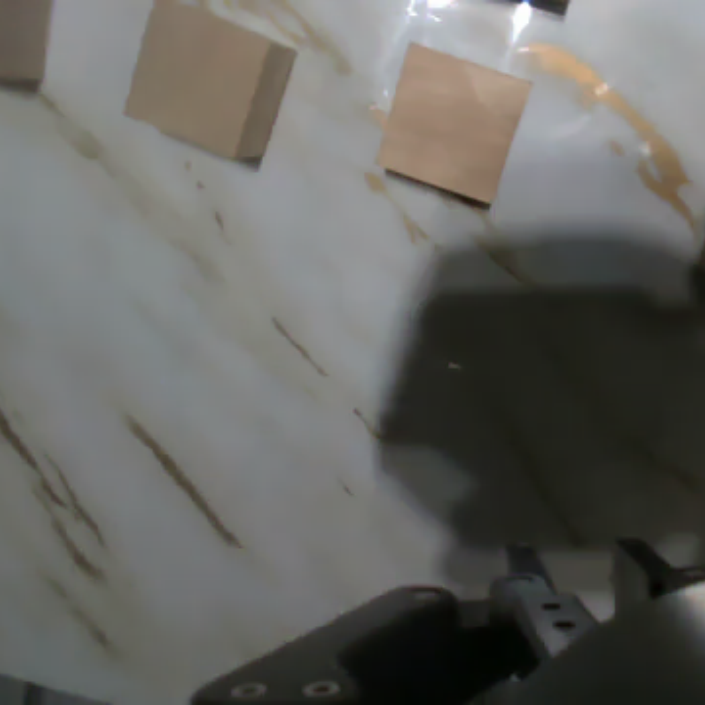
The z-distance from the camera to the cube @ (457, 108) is 13.8 inches.
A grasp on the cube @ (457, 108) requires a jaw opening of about 1.9 inches.
